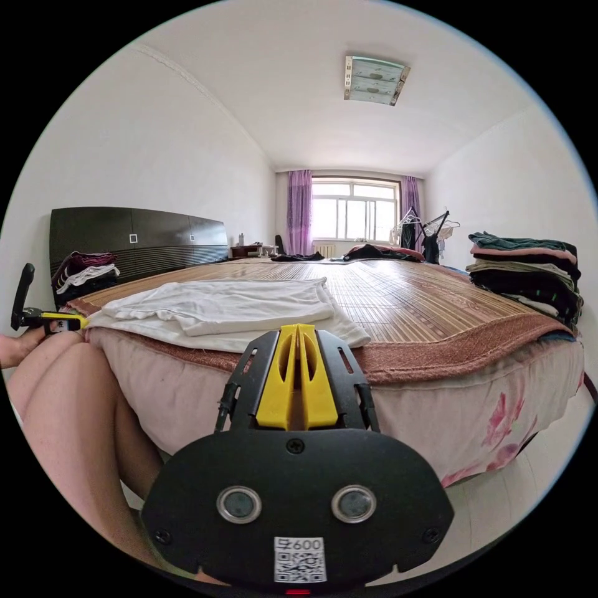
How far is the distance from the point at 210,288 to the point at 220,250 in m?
2.501

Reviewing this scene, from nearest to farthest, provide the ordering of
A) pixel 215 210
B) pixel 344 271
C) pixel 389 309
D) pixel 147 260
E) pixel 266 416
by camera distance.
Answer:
1. pixel 266 416
2. pixel 389 309
3. pixel 344 271
4. pixel 147 260
5. pixel 215 210

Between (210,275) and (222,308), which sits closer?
(222,308)

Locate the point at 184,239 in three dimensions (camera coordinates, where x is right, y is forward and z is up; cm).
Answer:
(-145.3, 185.0, 86.2)

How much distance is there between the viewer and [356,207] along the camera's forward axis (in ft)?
14.683

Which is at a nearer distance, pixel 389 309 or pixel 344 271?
pixel 389 309

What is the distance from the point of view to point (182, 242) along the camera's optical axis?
182.4 centimetres

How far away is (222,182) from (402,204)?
4539 millimetres

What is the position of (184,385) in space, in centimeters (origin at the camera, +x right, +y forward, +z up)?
(-11.9, 14.9, -8.0)

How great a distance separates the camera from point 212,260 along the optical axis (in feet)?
7.934

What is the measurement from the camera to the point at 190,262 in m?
1.997

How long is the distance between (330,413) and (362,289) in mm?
480

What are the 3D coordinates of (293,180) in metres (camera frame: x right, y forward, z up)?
(-0.156, 4.409, 3.731)

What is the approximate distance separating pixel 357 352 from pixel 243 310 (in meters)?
0.229

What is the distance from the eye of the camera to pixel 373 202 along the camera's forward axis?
4323 millimetres

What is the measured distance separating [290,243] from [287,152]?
256.4 cm

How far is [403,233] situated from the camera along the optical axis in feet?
10.119

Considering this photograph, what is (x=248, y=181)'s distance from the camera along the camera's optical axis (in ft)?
10.699

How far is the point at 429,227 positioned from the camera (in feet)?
10.115

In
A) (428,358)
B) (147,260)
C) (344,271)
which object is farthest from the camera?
(147,260)

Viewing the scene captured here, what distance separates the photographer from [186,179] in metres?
1.737

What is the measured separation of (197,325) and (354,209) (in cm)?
544.1

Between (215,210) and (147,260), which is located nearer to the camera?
(147,260)
